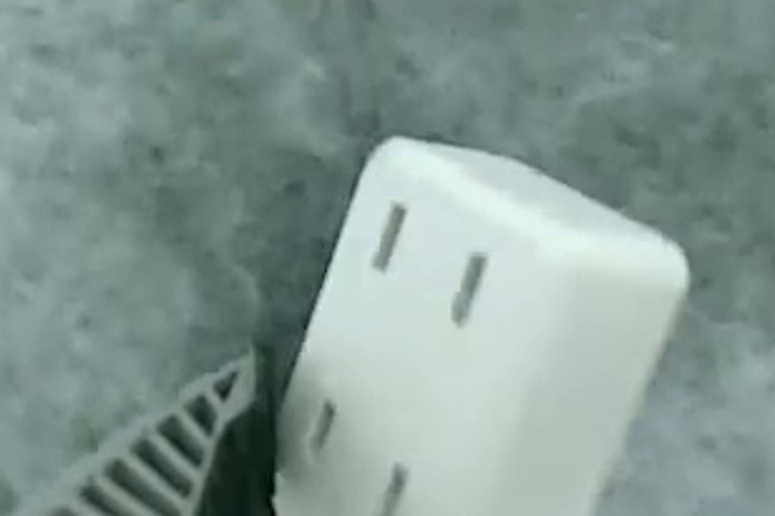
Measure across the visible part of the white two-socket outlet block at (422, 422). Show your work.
Actual size ≈ 3.1 cm
Edges: (294, 369), (596, 495)
Apparent size = √((596 - 294)² + (495 - 369)²) = 327 px
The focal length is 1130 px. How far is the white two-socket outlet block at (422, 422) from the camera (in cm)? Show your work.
Distance = focal length × actual size / apparent size = 1130 × 3.1 / 327 = 10.7 cm
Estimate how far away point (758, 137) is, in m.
0.133
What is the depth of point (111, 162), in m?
0.119
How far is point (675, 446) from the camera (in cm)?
13.7
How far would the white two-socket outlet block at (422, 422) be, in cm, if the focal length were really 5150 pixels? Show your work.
Distance = focal length × actual size / apparent size = 5150 × 3.1 / 327 = 48.8 cm
